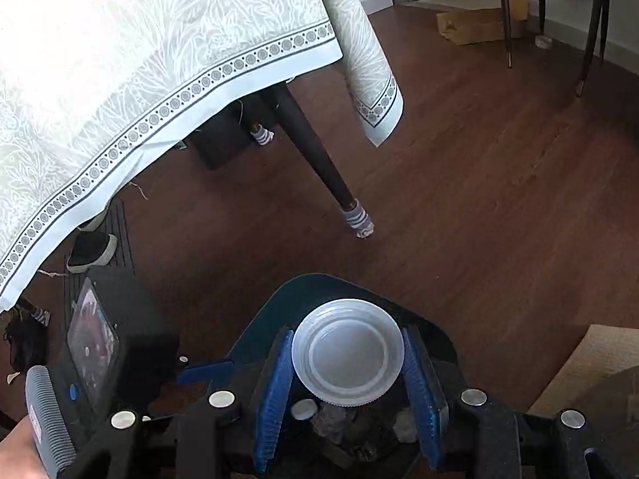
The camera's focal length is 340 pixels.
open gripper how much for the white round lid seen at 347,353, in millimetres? 42 mm
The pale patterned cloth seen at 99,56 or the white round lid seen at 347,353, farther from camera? The pale patterned cloth
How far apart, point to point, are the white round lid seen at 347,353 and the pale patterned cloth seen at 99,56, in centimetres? 33.3 cm
